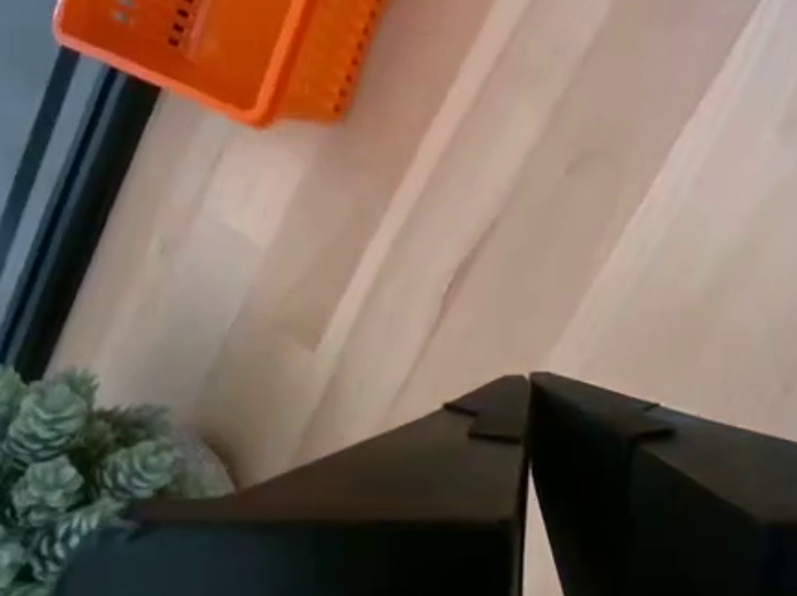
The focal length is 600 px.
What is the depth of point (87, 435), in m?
0.207
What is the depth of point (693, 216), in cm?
21.5
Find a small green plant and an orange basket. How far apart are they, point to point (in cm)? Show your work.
Small green plant: at (6, 481), depth ≈ 18.8 cm
Orange basket: at (247, 39), depth ≈ 26.8 cm
Offset across the image ≈ 18.3 cm
Depth offset = 26.8 − 18.8 = 8.0 cm
Distance = √(offset across the image² + depth offset²) = √(18.3² + 8.0²) = 20.0 cm
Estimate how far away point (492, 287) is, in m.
0.241
